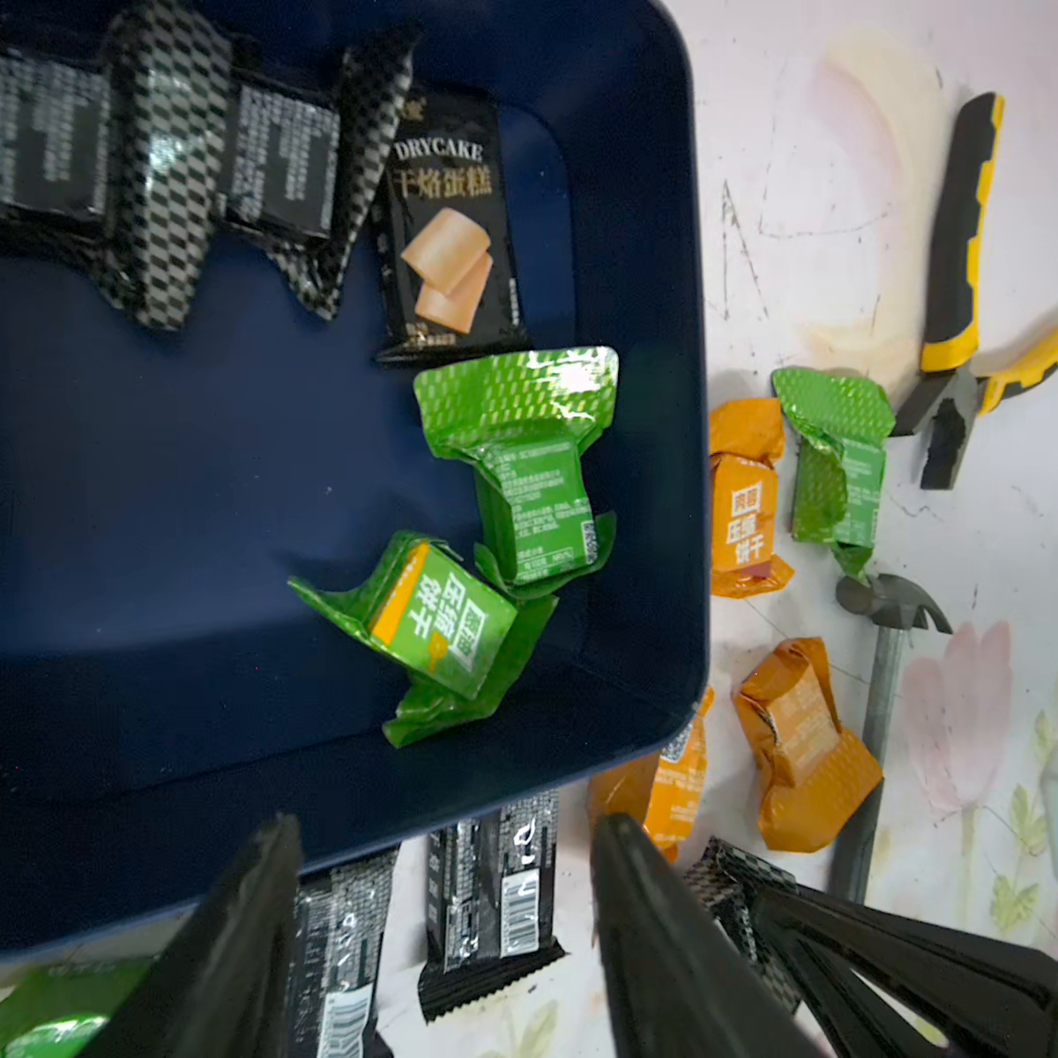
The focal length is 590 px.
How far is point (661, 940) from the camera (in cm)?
7.1
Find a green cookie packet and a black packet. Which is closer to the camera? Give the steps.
Green cookie packet: at (838, 413), depth: about 26.1 cm
Black packet: at (443, 174), depth: about 17.2 cm
Depths: 17.2 < 26.1
Closer to the camera: black packet
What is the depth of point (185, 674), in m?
0.167
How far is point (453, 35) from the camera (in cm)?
15.9
